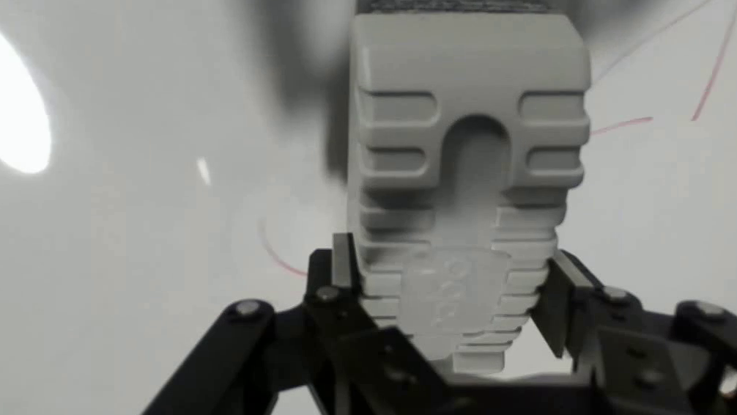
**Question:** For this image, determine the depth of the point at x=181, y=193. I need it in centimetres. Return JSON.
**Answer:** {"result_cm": 19.3}

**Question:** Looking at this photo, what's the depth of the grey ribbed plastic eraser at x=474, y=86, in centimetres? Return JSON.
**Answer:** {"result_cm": 12.9}

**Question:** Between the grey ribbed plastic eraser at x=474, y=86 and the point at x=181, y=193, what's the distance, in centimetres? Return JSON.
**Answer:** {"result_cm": 11.6}

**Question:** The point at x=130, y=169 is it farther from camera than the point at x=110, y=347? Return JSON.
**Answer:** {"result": false}

